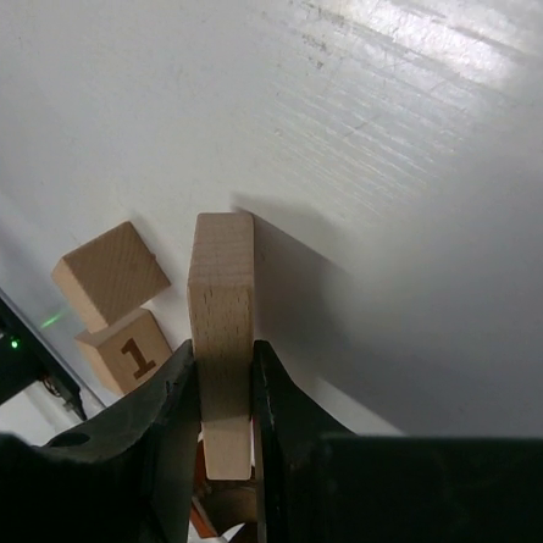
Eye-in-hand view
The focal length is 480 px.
Along the tool axis, the tan cubes at [111, 275] sits beyond the tool tip by 3 cm.
With respect to the gripper tips, the lateral displacement of the tan cubes at [111, 275] is 4 cm to the left.
The distance separating the light tan bar at [221, 275] from the fingertips is 5 cm.
